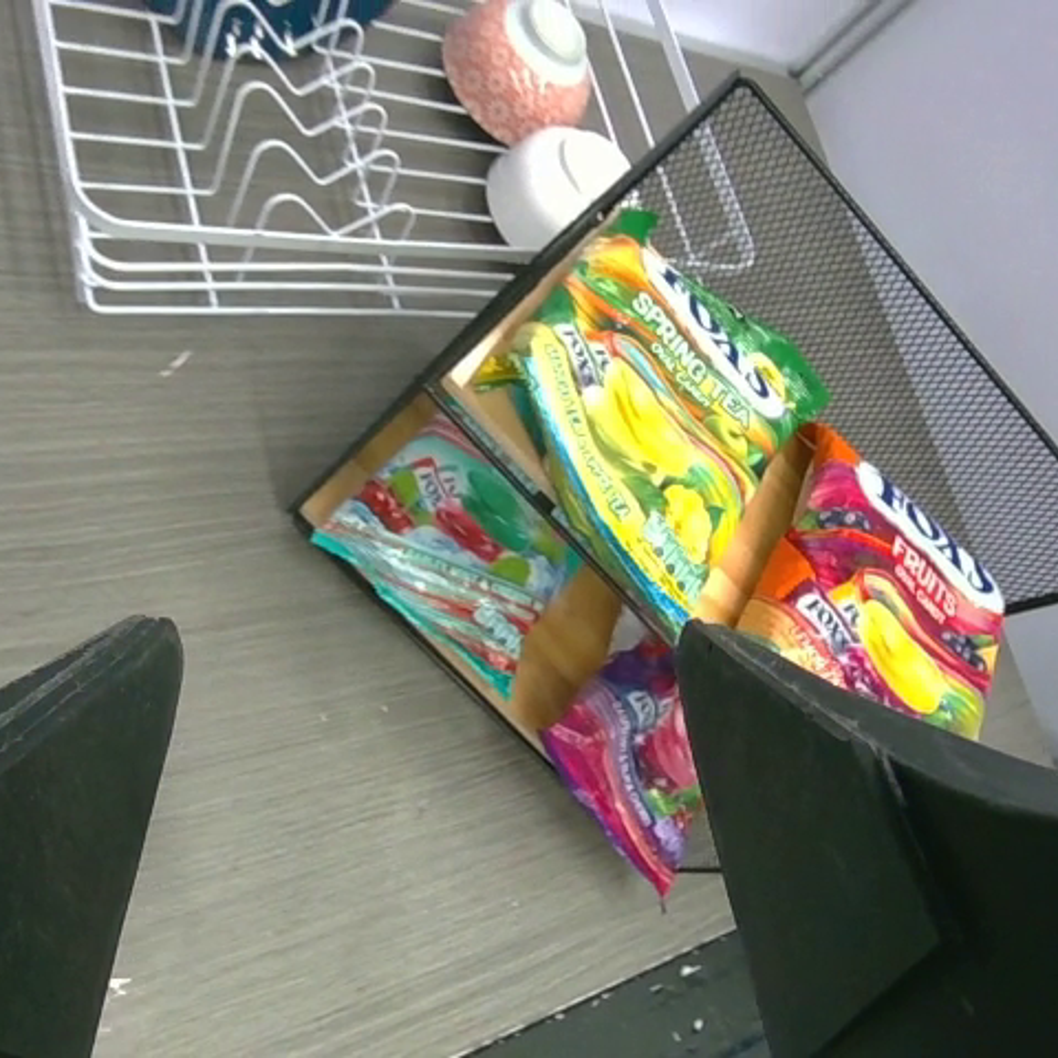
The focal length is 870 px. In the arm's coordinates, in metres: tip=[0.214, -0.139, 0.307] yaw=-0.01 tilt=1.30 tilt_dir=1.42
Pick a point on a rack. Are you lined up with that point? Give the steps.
Rack: pixel (922, 406)
Where the gripper would land if lowered vertically: (137, 795)
Gap right in the picture ≈ 0.295 m
Gap up in the picture ≈ 0.169 m
Picture right, in the arm's axes = (cos(yaw), sin(yaw)) = (cos(-0.01), sin(-0.01)) = (1.000, -0.010)
Picture up, in the arm's axes = (-sin(yaw), cos(yaw)) = (0.010, 1.000)
Move = gap right * picture right + gap up * picture up = 0.295 * (1.000, -0.010) + 0.169 * (0.010, 1.000) = (0.297, 0.166) m
Target = tip + move = (0.214, -0.139) + (0.297, 0.166) = (0.511, 0.027) m
Length of the move = sqrt(0.297^2 + 0.166^2) = 0.340 m
Lined up (within 0.02 m)? 0.340 >= 0.02, so no
